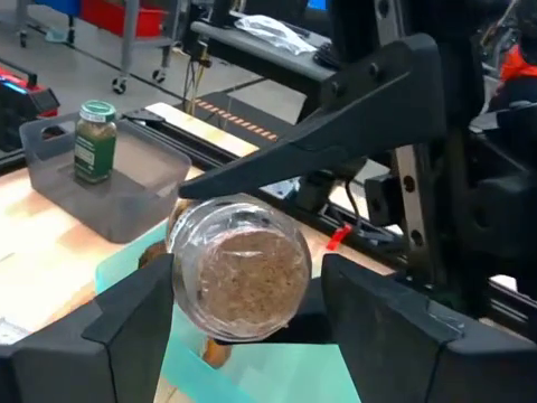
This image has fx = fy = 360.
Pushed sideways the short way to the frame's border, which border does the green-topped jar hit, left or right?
left

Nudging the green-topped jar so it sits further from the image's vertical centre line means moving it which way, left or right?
left

